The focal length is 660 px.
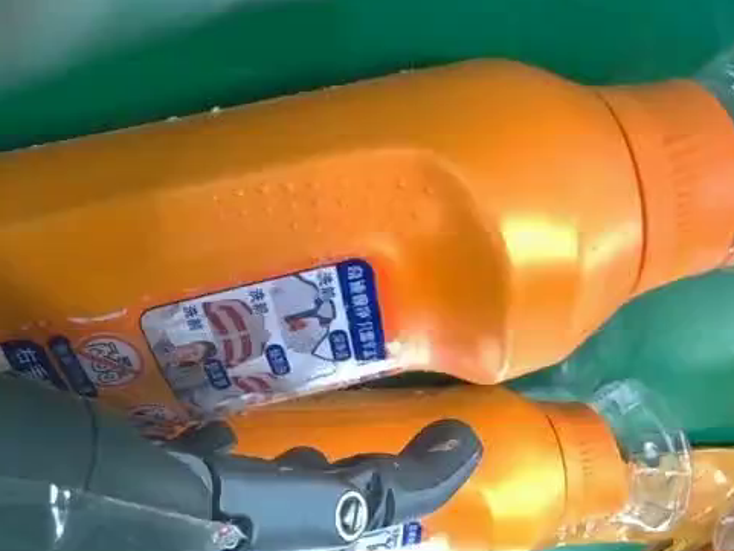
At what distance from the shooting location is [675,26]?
17.3 cm

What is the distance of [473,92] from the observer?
14.6 centimetres

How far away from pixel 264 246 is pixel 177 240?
1.9 cm

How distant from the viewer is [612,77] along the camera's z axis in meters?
0.181

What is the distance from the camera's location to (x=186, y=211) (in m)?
0.139

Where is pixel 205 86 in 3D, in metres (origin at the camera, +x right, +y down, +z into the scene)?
(-0.041, -0.048, 0.164)

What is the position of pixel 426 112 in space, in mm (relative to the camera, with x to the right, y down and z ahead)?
(12, -35, 144)

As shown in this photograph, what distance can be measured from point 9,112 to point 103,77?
27mm

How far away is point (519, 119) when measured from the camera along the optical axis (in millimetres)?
144

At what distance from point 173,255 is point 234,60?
0.053 meters

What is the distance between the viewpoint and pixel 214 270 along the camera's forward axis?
0.477 ft

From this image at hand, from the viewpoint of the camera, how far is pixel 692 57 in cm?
18.1

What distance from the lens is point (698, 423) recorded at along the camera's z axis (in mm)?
345

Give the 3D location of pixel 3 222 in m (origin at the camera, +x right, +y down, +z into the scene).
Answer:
(-0.079, -0.012, 0.136)

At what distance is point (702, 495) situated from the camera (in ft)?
1.283
